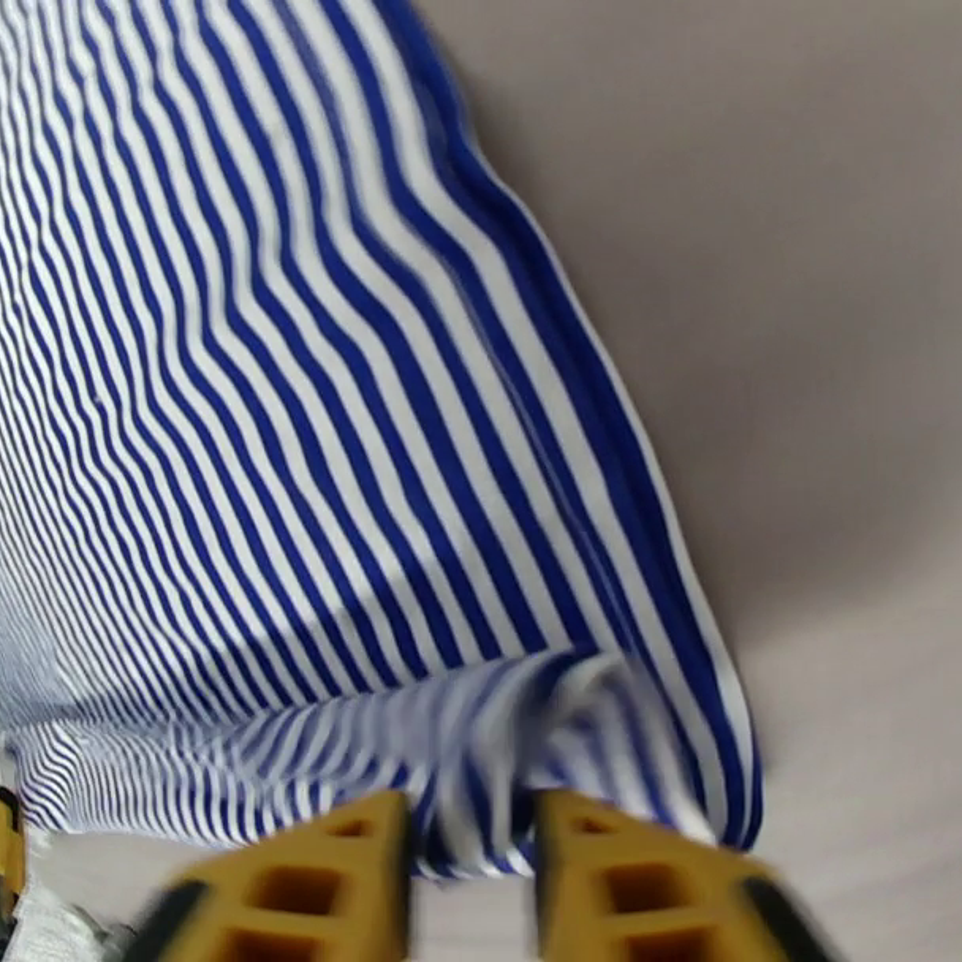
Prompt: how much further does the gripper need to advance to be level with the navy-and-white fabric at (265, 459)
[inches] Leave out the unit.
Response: 2.5

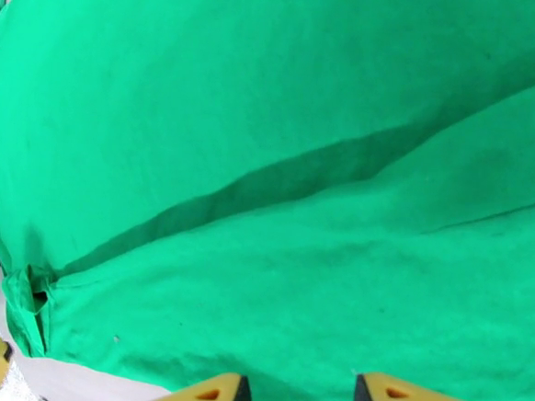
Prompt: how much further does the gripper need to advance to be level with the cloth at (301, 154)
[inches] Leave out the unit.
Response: 3.1

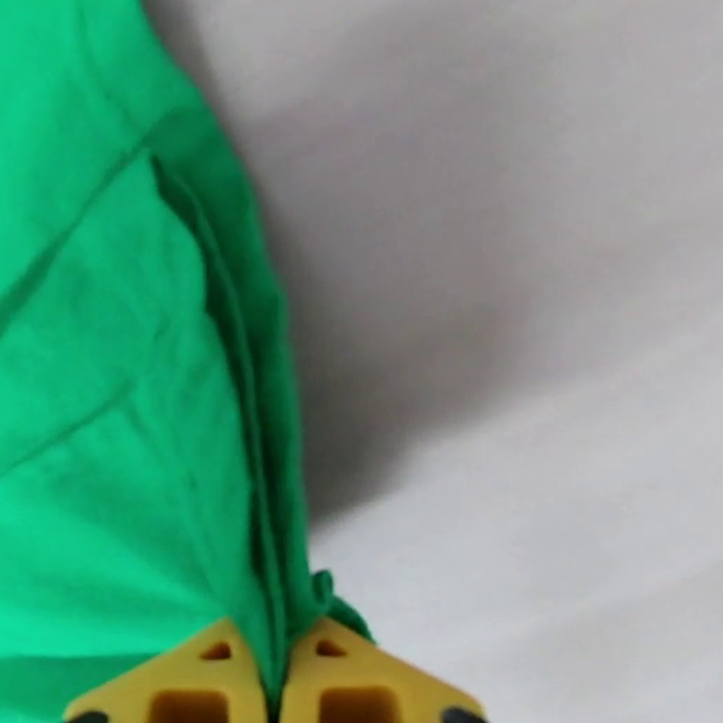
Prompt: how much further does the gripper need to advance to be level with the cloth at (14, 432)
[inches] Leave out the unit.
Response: 2.0

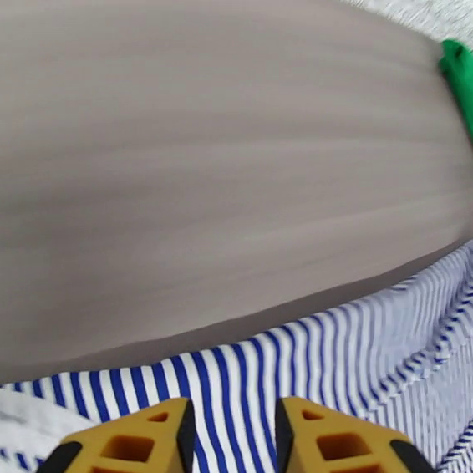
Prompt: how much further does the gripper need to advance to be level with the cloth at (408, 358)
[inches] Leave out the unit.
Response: 3.9

